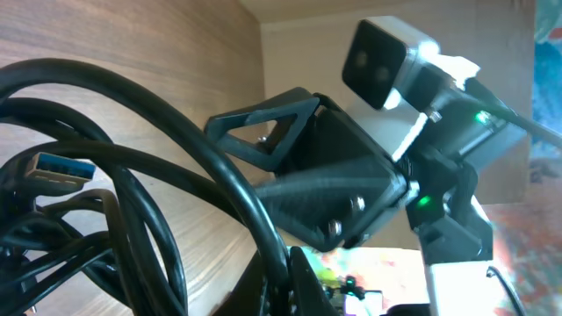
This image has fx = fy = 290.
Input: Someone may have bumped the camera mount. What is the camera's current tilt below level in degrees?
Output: Roughly 15 degrees
